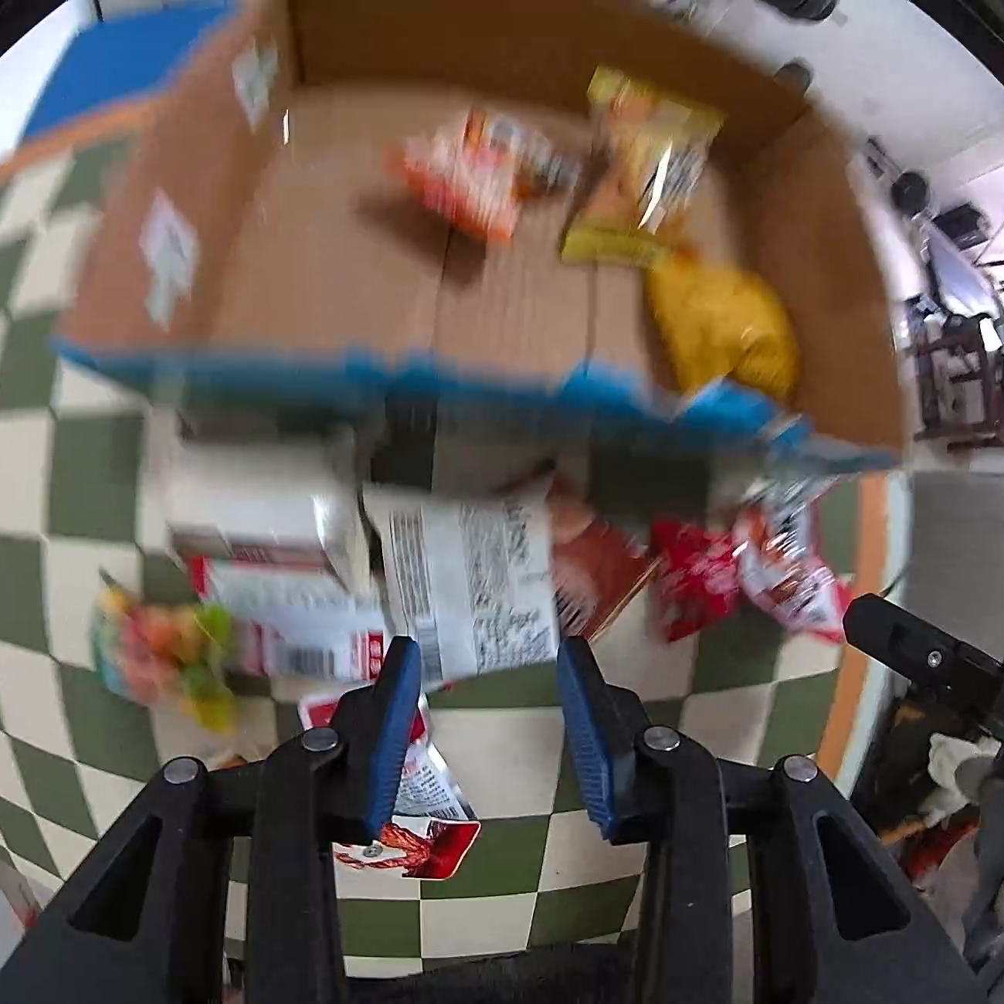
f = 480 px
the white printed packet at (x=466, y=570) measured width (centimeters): 8.0
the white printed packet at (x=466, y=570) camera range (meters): 0.222
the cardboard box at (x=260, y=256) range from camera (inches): 7.6
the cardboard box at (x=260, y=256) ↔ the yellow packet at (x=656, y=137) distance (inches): 8.3
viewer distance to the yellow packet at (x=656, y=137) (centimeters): 17.7
